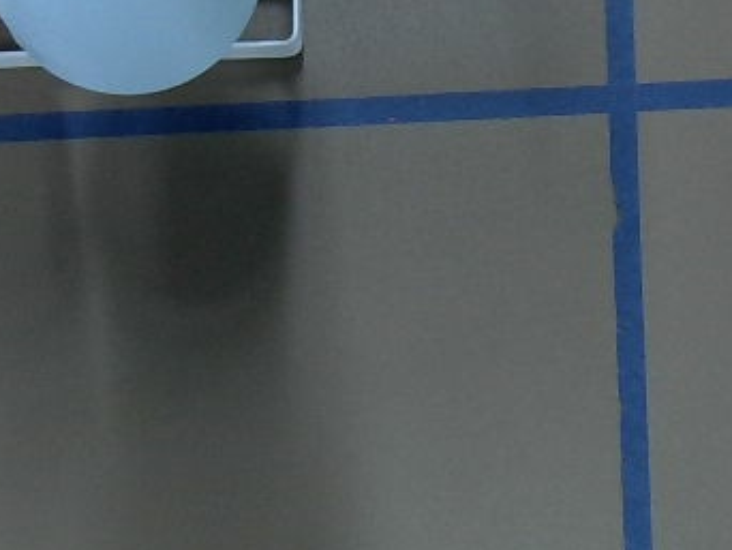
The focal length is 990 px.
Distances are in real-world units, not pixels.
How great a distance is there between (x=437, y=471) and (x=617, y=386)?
7.1 centimetres

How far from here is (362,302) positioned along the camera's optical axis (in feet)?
1.160

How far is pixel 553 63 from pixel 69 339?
199 millimetres

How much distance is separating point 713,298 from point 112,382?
0.710 feet

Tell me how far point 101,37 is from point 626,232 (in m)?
0.195

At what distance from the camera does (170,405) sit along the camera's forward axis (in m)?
0.355

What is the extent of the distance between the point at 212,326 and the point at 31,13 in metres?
0.149

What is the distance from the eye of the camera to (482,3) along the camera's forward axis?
1.168 feet

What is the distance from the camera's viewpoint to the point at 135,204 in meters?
0.359

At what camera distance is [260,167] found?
1.173 feet

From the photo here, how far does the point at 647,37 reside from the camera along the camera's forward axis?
1.156ft

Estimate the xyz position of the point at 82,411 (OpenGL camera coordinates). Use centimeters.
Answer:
(-10.2, -5.0, -35.7)

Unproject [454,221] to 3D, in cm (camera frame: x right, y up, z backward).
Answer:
(3.2, 1.9, -35.3)

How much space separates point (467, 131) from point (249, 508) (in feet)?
0.511

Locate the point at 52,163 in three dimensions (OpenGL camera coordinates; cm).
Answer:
(-11.3, 4.0, -36.1)

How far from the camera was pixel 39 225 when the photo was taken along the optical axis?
1.183 ft

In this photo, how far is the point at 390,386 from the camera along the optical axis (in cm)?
35.2

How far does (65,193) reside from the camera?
14.20 inches
